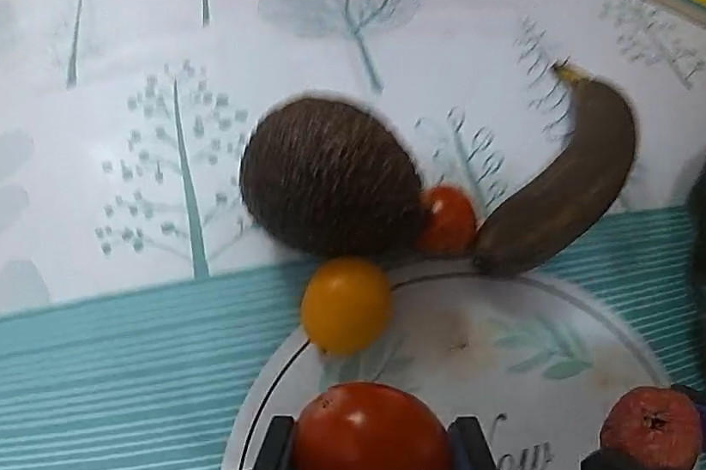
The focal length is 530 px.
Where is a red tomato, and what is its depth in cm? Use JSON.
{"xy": [374, 449], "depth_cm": 10.6}
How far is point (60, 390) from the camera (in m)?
0.18
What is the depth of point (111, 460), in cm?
17.6
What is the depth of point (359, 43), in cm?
26.6
